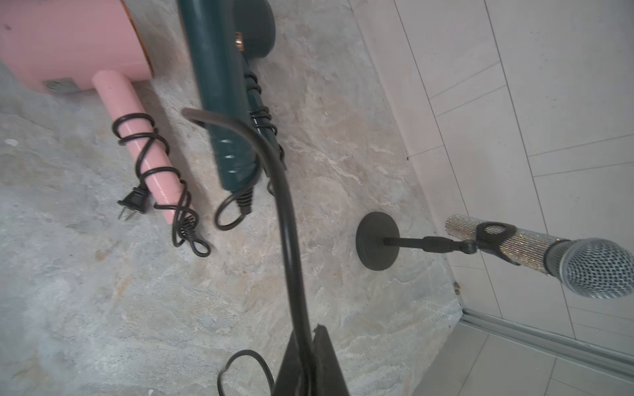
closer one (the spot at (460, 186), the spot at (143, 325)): The spot at (143, 325)
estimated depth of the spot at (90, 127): 27 cm
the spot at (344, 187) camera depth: 44 cm
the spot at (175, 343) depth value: 29 cm
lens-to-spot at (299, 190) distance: 40 cm
